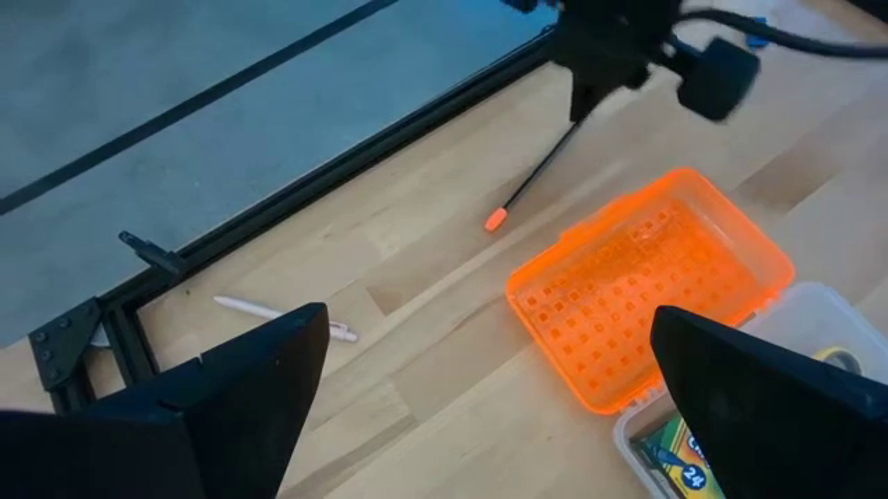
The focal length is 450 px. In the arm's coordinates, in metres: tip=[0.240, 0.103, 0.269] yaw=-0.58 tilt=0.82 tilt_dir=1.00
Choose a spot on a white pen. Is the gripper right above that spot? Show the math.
White pen: pixel (340, 333)
Where the gripper would land: (464, 438)
Error right in the image ≈ -0.109 m
Error up in the image ≈ 0.085 m
Image right, in the arm's axes = (cos(yaw), sin(yaw)) = (cos(-0.58), sin(-0.58)) = (0.836, -0.548)
Image up, in the arm's axes = (-sin(yaw), cos(yaw)) = (0.548, 0.836)
Move = error right * image right + error up * image up = -0.109 * (0.836, -0.548) + 0.085 * (0.548, 0.836) = (-0.045, 0.131) m
New position = tip + move = (0.240, 0.103) + (-0.045, 0.131) = (0.195, 0.234) m
Distance to move = sqrt((-0.045)^2 + 0.131^2) = 0.139 m
Lined up (within 0.02 m)? 0.139 >= 0.02, so no
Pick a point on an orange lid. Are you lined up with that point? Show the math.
Orange lid: pixel (670, 248)
Where the gripper would land: (464, 438)
Error right in the image ≈ 0.192 m
Error up in the image ≈ 0.159 m
Image right, in the arm's axes = (cos(yaw), sin(yaw)) = (cos(-0.58), sin(-0.58)) = (0.836, -0.548)
Image up, in the arm's axes = (-sin(yaw), cos(yaw)) = (0.548, 0.836)
Move = error right * image right + error up * image up = 0.192 * (0.836, -0.548) + 0.159 * (0.548, 0.836) = (0.248, 0.028) m
New position = tip + move = (0.240, 0.103) + (0.248, 0.028) = (0.488, 0.131) m
Distance to move = sqrt(0.248^2 + 0.028^2) = 0.250 m
Lined up (within 0.02 m)? 0.250 >= 0.02, so no
